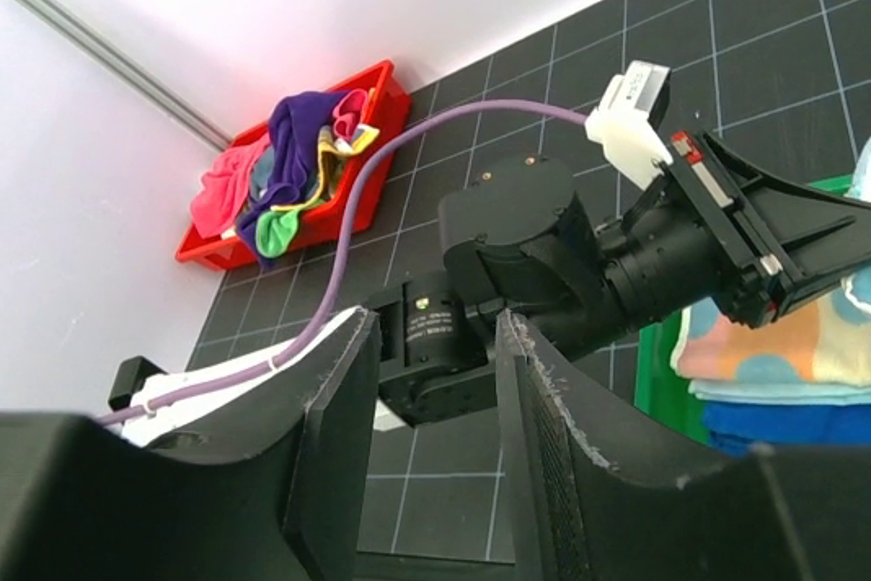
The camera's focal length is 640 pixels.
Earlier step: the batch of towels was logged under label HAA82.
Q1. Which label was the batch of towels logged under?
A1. The batch of towels was logged under label HAA82.

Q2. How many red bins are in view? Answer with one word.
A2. One

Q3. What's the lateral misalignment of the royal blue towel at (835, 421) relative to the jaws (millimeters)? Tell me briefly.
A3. For the royal blue towel at (835, 421): 247 millimeters to the right.

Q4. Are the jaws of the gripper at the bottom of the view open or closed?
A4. The gripper's jaws are open.

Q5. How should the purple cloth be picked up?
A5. Pinch a loose fold and lift gently.

